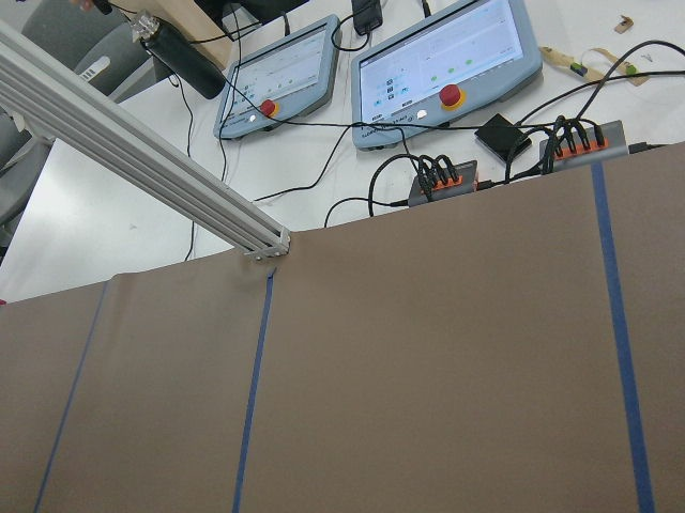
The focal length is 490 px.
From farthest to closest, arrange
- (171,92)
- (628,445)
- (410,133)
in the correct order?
(171,92)
(410,133)
(628,445)

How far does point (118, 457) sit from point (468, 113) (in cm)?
69.0

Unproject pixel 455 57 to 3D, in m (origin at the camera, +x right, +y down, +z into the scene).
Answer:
(0.169, -0.300, 0.750)

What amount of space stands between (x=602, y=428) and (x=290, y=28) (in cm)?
100.7

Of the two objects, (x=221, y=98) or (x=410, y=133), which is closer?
(x=410, y=133)

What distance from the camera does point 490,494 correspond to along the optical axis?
40.9cm

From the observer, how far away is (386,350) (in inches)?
20.42

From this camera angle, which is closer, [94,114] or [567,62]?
[94,114]

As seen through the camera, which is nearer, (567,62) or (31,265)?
(567,62)

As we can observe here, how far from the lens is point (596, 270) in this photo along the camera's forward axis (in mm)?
437

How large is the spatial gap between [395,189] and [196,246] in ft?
1.428

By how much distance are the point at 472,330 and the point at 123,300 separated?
604mm

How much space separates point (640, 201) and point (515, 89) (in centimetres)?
30.4

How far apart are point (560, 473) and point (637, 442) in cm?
6.2

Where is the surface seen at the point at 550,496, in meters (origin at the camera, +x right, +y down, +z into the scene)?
(0.161, 0.189, 0.385)

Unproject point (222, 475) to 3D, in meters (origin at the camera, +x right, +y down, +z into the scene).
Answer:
(-0.140, 0.253, 0.567)

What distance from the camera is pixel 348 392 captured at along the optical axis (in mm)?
523

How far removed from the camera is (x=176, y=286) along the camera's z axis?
76.5 cm

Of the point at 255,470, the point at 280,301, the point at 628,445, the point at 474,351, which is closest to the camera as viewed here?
the point at 628,445

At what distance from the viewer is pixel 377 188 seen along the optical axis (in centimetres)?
76.5

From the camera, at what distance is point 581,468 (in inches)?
15.04

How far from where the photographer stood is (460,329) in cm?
48.4

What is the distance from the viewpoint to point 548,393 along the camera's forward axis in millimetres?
417
